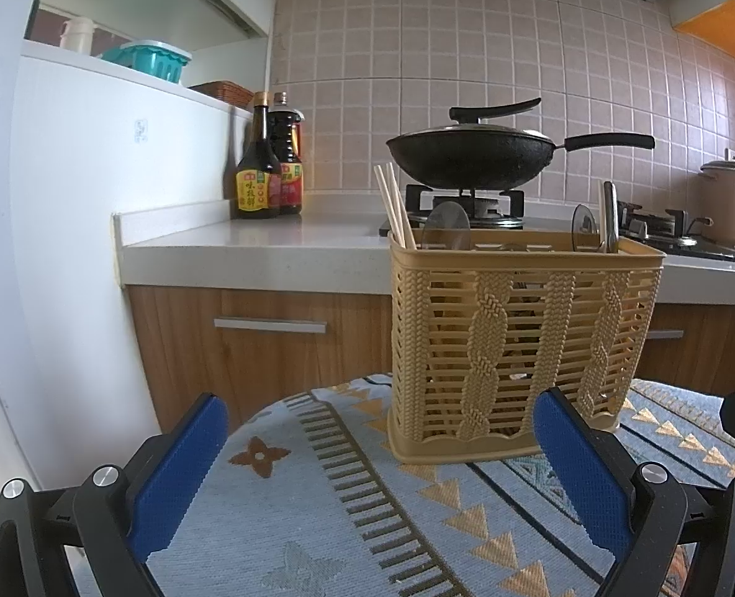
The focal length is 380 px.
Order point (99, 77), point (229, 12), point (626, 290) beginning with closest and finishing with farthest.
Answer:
1. point (626, 290)
2. point (99, 77)
3. point (229, 12)

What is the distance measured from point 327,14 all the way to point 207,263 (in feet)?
2.729

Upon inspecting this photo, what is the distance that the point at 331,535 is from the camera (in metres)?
0.182

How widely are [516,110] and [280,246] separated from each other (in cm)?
51.9

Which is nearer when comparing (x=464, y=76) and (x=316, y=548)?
(x=316, y=548)

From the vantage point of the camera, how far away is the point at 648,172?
83.4 centimetres

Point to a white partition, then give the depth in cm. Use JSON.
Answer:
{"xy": [71, 226], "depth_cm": 34.1}

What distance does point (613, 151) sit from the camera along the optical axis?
83.7 cm

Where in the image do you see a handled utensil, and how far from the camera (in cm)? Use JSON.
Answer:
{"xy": [609, 215], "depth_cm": 25.1}

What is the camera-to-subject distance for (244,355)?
1.521 ft

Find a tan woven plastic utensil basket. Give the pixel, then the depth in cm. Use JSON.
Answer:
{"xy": [519, 343], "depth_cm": 20.8}

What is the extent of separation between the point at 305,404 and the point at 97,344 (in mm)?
303

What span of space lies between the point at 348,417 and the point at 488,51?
0.959 m

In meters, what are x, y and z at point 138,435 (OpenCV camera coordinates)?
(-0.342, 0.205, 0.467)

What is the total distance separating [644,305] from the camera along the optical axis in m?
0.207

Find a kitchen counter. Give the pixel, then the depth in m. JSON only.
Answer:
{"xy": [269, 241], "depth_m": 0.442}

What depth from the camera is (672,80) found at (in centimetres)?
73.1

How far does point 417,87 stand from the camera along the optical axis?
861 mm

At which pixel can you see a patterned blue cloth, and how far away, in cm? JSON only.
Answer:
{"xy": [356, 530], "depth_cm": 18.6}

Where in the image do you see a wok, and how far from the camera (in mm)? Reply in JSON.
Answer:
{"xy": [474, 148], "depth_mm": 536}

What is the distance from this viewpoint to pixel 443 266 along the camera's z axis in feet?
0.633

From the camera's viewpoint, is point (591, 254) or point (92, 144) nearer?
point (591, 254)

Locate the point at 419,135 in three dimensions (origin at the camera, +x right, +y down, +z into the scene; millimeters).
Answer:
(80, -256, 559)
